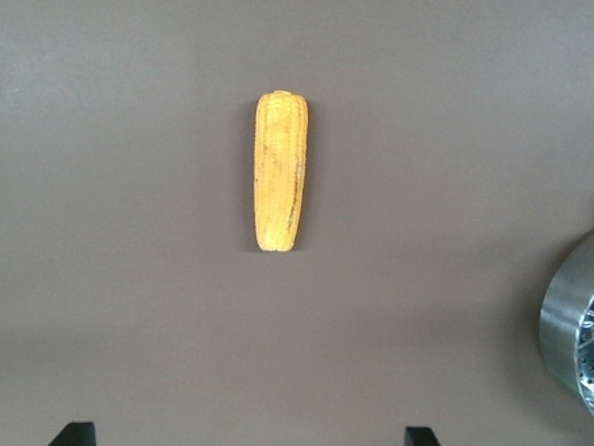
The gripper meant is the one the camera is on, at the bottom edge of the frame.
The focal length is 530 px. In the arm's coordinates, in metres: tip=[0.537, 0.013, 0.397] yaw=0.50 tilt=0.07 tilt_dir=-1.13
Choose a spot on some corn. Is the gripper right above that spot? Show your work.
Corn: at (281, 110)
Spot straight below the gripper: (276, 239)
Offset right in the image ≈ 0.006 m
Offset up in the image ≈ 0.124 m
Image right, in the arm's axes = (cos(yaw), sin(yaw)) = (cos(0.50), sin(0.50)) = (0.878, 0.479)
Image up, in the arm's axes = (-sin(yaw), cos(yaw)) = (-0.479, 0.878)
Move = offset right · image right + offset up · image up = 0.006 · (0.878, 0.479) + 0.124 · (-0.479, 0.878) = (-0.054, 0.112) m
New position = tip + move = (0.537, 0.013) + (-0.054, 0.112) = (0.483, 0.125) m
Distance to move = √((-0.054)² + 0.112²) = 0.124 m
Lined up (within 0.02 m)? 0.124 ≥ 0.02, so no
